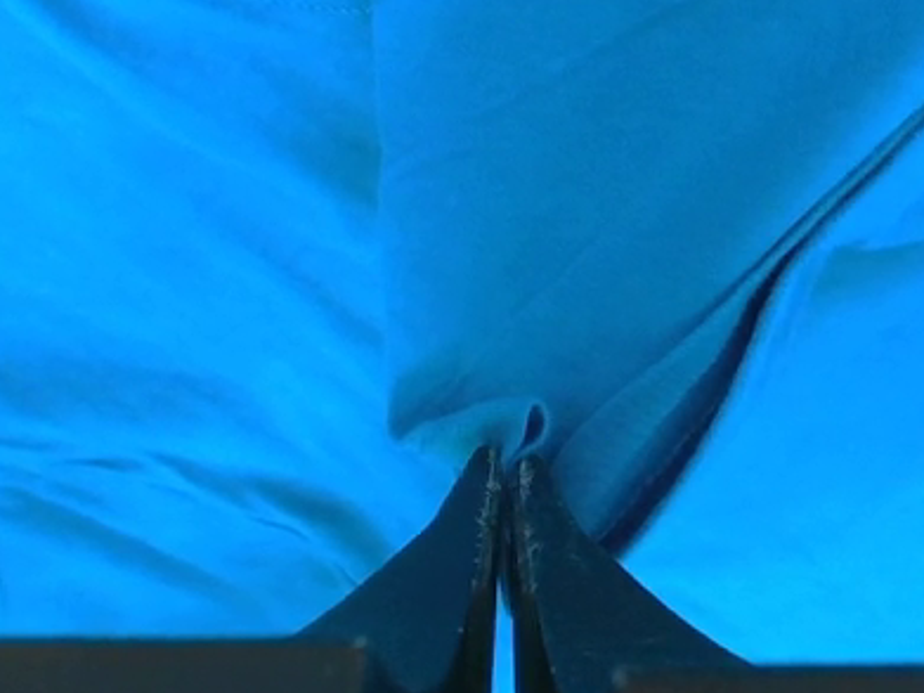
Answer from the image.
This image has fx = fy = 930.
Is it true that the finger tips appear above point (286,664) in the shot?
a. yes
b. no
a. yes
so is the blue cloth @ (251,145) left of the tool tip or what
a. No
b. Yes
b. Yes
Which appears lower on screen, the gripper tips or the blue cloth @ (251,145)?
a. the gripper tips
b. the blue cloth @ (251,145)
a. the gripper tips
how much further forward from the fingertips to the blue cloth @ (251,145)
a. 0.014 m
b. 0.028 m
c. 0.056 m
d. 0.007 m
c. 0.056 m
